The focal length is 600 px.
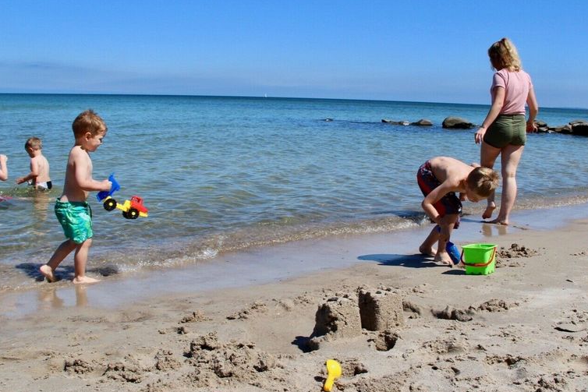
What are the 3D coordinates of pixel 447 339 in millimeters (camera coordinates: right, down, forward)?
(840, 787, 3315)

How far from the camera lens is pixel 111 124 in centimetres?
2607

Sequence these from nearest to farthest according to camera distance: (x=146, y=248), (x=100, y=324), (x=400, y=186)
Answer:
(x=100, y=324)
(x=146, y=248)
(x=400, y=186)

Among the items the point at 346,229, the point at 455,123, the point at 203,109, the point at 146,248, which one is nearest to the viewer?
the point at 146,248

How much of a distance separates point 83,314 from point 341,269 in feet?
7.33

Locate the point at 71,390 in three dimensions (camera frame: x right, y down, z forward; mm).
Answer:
(-1053, 918, 2836)

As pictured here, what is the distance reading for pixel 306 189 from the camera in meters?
9.36

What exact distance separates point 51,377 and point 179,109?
49523 millimetres

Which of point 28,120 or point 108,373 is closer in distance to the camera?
point 108,373

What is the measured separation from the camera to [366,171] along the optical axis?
472 inches

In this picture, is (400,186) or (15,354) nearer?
(15,354)

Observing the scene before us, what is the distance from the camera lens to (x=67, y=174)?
5064 millimetres

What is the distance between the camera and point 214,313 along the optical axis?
4.06 meters

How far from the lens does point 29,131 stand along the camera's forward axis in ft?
67.1

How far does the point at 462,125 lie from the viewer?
1300 inches

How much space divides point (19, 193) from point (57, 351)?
630cm

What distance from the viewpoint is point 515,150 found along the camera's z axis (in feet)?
23.3

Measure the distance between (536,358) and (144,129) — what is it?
2063cm

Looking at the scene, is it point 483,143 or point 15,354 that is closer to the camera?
point 15,354

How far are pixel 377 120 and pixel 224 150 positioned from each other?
30.7 meters

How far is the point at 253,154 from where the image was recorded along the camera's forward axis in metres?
14.4

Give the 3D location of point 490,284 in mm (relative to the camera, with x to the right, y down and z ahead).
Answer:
(1486, 668, 4583)

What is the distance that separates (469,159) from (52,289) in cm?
1356
